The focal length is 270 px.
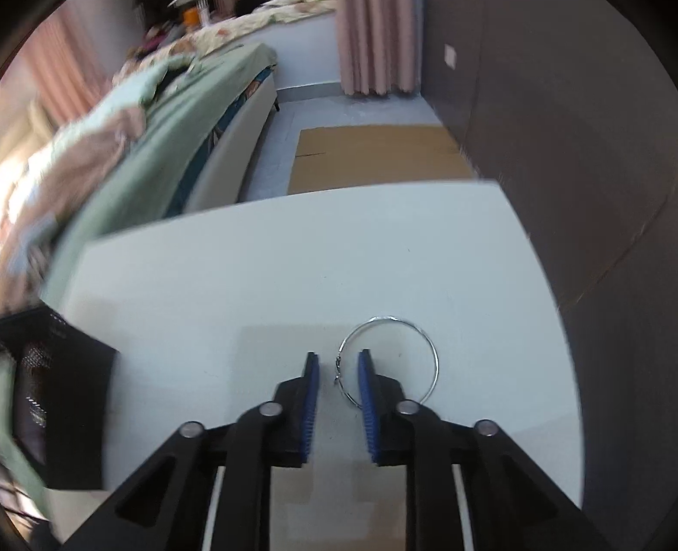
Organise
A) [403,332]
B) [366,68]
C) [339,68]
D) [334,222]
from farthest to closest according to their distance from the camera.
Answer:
[339,68], [366,68], [334,222], [403,332]

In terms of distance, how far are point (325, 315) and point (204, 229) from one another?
0.409 feet

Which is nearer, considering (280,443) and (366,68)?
(280,443)

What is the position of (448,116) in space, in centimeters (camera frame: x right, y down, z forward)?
(49.9, -73.5, 98.1)

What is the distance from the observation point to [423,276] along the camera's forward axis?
0.479ft

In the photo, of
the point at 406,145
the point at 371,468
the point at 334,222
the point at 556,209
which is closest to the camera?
the point at 371,468

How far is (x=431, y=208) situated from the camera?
172 mm

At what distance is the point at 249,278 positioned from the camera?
15.9 centimetres

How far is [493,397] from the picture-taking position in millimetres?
105

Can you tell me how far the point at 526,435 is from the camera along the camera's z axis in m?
0.090

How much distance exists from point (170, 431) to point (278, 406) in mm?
99

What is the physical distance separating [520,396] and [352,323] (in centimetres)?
10.0

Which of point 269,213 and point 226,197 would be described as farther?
point 226,197

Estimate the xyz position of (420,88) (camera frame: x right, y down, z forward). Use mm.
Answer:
(490, -1142, 1265)

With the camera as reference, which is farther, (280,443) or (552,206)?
(552,206)

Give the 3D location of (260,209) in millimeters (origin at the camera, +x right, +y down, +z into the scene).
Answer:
(-59, -50, 191)

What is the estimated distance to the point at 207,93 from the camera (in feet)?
1.719

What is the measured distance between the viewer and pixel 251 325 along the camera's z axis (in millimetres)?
143

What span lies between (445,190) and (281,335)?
0.151m

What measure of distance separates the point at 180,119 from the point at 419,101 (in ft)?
4.311

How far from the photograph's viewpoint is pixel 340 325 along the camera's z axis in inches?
5.41

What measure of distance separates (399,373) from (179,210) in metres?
0.530

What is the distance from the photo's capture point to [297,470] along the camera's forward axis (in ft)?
0.328
